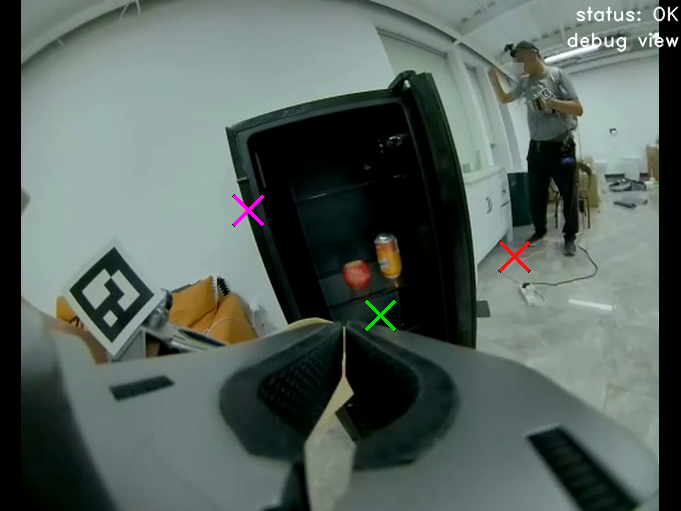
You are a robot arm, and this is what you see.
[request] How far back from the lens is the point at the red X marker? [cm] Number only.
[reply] 136.6
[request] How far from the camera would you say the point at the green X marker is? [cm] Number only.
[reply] 76.9
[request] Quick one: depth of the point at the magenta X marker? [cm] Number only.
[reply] 32.9
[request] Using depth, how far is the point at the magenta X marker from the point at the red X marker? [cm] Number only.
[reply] 200.4
